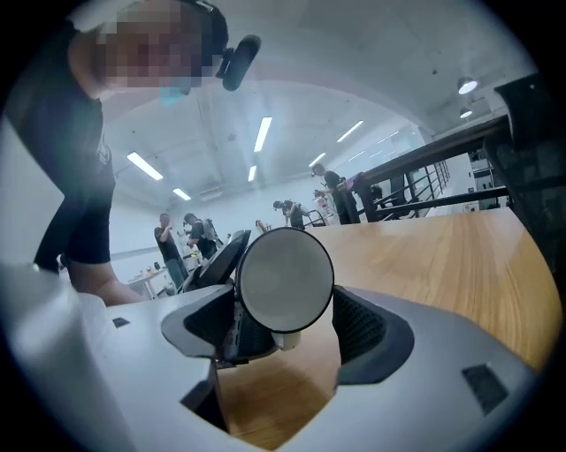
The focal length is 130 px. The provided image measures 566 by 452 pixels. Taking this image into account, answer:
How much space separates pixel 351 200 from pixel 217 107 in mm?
3040

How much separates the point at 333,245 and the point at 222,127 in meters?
3.53

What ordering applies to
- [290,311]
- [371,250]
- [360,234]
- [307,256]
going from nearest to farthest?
[290,311] < [307,256] < [371,250] < [360,234]

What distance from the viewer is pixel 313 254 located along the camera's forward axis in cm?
11.0

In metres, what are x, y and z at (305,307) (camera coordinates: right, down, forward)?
(0.016, 0.061, 0.086)

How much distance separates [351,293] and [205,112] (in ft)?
11.12

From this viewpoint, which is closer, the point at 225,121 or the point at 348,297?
the point at 348,297

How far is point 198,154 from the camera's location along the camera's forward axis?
305.6 cm

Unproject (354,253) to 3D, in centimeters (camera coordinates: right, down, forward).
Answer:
(22.2, 9.6, 38.5)

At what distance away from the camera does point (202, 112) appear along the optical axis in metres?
1.96

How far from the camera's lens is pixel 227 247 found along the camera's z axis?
0.409ft

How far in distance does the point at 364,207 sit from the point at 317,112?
3.71m

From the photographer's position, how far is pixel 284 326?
8.0cm

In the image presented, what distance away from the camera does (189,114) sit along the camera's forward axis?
1845 mm

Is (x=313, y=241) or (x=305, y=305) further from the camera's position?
(x=313, y=241)

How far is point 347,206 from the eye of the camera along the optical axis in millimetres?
894

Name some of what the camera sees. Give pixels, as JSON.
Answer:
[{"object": "cup", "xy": [286, 281]}]

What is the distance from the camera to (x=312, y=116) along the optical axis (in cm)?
309.5
